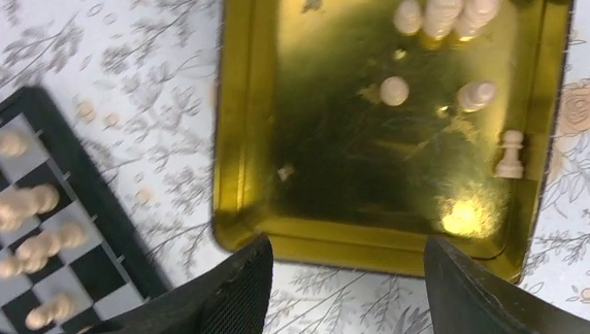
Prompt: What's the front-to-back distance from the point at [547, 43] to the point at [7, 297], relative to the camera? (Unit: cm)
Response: Roughly 9.5 centimeters.

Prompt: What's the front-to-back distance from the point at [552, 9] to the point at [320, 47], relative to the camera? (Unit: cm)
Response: Roughly 4.9 centimeters.

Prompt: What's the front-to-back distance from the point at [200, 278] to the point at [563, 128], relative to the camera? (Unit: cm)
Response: Roughly 14.1 centimeters.

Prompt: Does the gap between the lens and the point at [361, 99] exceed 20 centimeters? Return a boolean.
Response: True

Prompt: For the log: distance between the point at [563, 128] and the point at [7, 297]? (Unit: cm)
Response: Roughly 37.9 centimeters.

